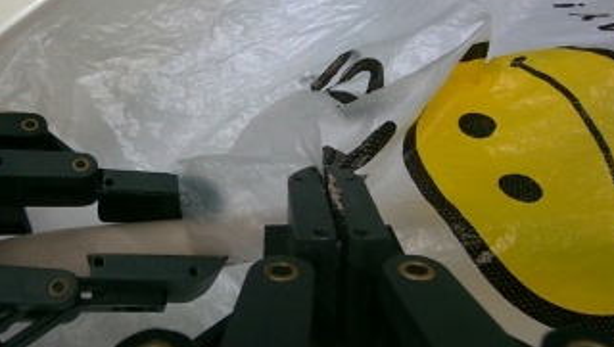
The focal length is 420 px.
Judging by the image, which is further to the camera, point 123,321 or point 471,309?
point 123,321

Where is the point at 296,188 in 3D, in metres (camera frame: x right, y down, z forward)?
(-0.003, 0.003, 0.095)

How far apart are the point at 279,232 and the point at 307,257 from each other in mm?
14

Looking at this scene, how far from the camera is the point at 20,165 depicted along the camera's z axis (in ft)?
0.411

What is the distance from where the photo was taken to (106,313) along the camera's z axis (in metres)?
0.207

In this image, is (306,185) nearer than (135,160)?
Yes

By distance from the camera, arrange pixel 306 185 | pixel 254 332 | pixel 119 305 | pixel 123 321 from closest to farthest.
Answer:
pixel 254 332, pixel 306 185, pixel 119 305, pixel 123 321

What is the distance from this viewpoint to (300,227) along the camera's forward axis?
0.078 meters

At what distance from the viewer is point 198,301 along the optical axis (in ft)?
0.673

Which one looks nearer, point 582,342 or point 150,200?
point 582,342

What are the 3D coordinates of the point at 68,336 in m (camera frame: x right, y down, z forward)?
(-0.120, 0.082, 0.204)

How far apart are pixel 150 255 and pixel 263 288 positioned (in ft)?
0.247

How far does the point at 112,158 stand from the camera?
0.827ft

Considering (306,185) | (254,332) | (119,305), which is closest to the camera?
(254,332)

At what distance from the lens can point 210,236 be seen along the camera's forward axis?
126 mm

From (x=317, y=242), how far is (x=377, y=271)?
12 millimetres

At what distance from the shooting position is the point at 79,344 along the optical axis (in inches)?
7.94

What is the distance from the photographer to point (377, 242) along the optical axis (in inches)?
2.95

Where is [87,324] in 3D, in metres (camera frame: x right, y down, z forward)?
(-0.111, 0.077, 0.206)

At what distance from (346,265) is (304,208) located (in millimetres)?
16

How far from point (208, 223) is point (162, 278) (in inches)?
0.85

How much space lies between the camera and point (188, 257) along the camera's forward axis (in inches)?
4.68

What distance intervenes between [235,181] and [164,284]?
0.038 metres
